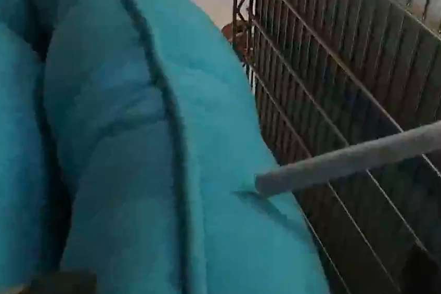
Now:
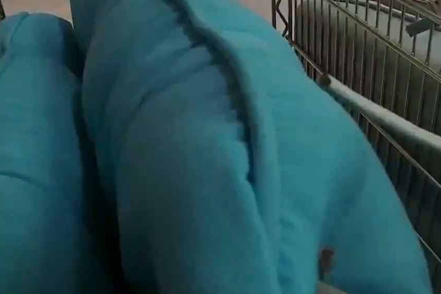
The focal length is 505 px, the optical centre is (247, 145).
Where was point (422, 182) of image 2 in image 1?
[376, 117]
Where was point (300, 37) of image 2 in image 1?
out of view
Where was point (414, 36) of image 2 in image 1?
out of view
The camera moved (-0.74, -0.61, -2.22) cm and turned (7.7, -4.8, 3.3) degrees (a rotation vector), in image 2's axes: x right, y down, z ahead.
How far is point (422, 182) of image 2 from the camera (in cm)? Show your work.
Same point in image 1: (376, 117)
Lens distortion: small
With the camera's turn undone = (376, 117) rotated by (-7.7, 4.8, -3.3) degrees = (422, 176)
Shift in y = 176 − 182 = -6 px, too small to triangulate
Estimated depth ≈ 46.0 cm
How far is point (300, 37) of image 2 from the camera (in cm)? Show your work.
Same point in image 1: out of view, so can't triangulate
Estimated depth ≈ 66.8 cm
